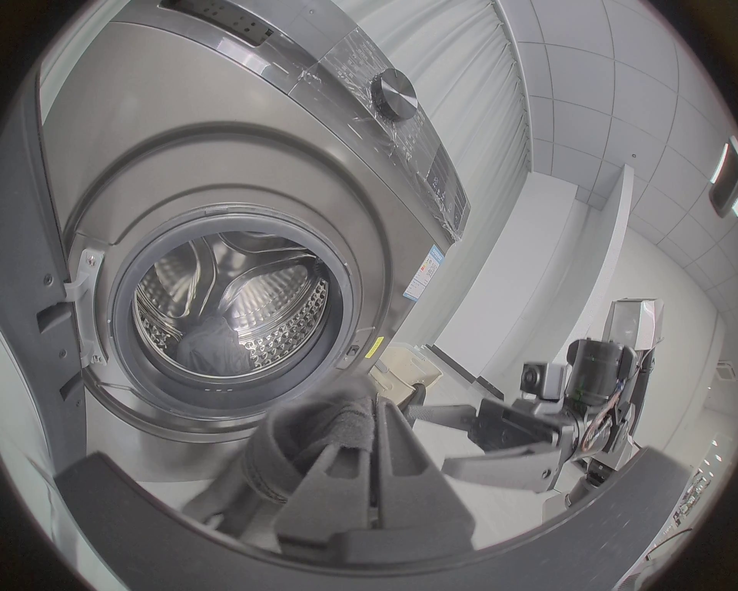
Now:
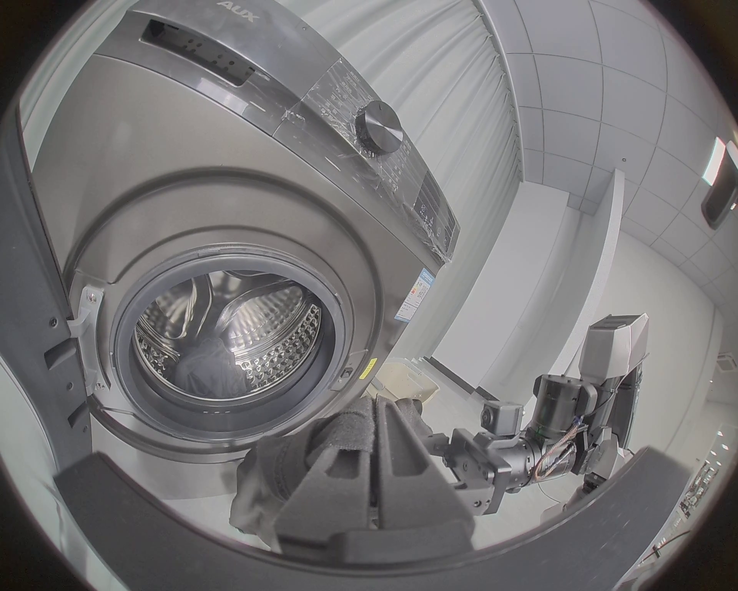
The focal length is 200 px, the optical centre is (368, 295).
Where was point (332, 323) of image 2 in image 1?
[340, 296]
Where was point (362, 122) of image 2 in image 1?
[378, 88]
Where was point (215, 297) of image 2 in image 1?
[218, 274]
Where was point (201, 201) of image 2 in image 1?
[211, 158]
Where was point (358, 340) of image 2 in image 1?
[365, 316]
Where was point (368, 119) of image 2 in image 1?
[384, 85]
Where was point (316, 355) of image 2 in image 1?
[321, 333]
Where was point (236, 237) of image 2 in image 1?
[246, 197]
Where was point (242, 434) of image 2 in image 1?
[244, 412]
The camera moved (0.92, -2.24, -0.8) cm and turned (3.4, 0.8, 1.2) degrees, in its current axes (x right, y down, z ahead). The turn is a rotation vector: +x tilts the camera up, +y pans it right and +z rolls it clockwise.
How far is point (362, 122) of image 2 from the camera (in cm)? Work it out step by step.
Same point in image 1: (378, 88)
Lens distortion: too large to triangulate
Estimated depth ≈ 15.4 cm
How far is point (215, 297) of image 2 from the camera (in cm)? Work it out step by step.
Same point in image 1: (218, 274)
Lens distortion: too large to triangulate
Estimated depth ≈ 39.5 cm
